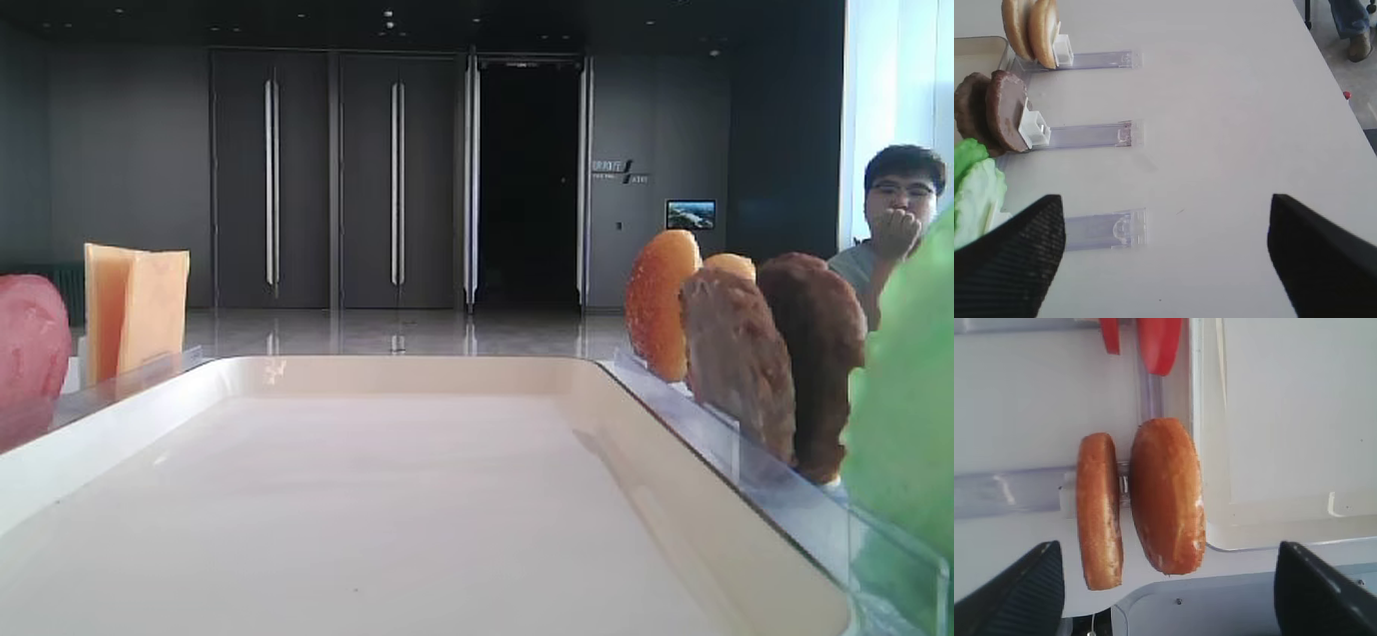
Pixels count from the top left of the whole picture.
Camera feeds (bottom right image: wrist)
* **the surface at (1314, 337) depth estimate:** 27.7 centimeters
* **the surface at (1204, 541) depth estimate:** 20.9 centimeters
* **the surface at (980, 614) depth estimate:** 7.8 centimeters
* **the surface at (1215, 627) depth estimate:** 57.7 centimeters
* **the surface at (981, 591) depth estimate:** 8.7 centimeters
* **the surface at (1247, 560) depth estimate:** 32.2 centimeters
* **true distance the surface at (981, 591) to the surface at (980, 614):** 1.1 centimeters
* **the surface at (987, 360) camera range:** 26.1 centimeters
